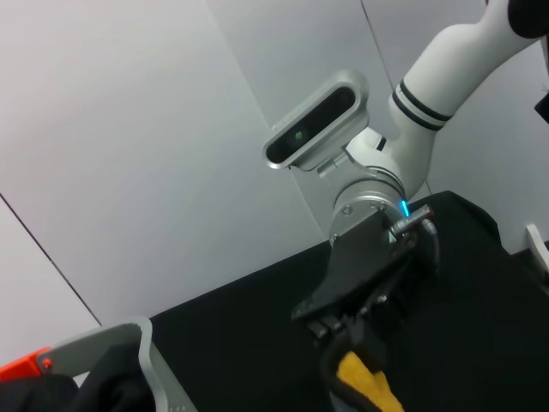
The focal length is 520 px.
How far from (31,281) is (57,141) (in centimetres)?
20.3

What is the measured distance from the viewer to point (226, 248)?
83.6 cm

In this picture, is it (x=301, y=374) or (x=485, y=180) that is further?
(x=485, y=180)

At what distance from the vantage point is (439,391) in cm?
50.9

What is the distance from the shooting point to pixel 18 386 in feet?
1.519

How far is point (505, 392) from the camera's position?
1.561ft

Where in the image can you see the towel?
(368, 384)

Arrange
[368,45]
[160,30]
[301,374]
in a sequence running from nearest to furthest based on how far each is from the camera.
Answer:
[301,374] < [160,30] < [368,45]

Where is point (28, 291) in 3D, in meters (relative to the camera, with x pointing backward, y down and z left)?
(-0.734, 0.115, 0.334)

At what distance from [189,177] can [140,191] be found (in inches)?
2.97

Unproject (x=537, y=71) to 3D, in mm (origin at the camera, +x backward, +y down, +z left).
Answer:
(-1280, -332, -651)

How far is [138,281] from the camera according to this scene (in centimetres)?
83.6

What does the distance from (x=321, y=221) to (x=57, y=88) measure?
42.9 centimetres

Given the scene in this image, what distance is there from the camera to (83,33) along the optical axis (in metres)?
0.687

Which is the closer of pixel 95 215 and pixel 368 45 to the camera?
pixel 95 215

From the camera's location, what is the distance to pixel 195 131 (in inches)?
29.76

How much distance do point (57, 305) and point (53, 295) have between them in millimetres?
15

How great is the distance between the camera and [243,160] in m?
0.783
